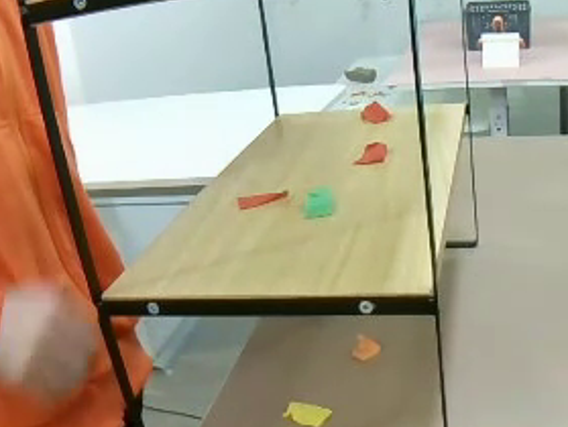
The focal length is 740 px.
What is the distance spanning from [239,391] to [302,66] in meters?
3.301

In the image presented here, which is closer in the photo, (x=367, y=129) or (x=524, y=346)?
(x=524, y=346)

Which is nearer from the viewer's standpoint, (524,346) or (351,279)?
(351,279)

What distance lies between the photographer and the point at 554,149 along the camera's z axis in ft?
3.409

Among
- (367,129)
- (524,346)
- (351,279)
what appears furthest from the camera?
(367,129)

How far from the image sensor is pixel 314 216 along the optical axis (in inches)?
19.84

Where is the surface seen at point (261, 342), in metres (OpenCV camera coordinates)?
(-0.021, 0.117, 0.664)

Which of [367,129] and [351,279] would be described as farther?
[367,129]

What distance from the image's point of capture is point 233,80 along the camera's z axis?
3151 mm

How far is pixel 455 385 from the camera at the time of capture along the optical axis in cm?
56.1

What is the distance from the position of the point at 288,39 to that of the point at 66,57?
6.240 ft

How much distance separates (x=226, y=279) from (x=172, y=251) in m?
0.066

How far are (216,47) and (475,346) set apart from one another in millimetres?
2554

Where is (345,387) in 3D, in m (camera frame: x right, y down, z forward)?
(0.049, 0.141, 0.584)

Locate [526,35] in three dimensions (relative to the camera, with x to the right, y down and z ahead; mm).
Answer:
(733, -558, 2142)

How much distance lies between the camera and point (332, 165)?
1.970ft

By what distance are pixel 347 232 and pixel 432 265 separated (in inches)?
3.06

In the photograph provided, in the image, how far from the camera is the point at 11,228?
1.832 ft

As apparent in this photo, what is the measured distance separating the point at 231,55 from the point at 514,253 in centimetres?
253.1

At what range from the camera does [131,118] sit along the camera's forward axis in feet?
5.364

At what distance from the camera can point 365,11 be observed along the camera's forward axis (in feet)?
11.838

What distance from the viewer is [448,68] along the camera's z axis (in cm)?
218.4

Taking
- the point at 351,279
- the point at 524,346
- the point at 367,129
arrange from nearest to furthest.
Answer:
1. the point at 351,279
2. the point at 524,346
3. the point at 367,129
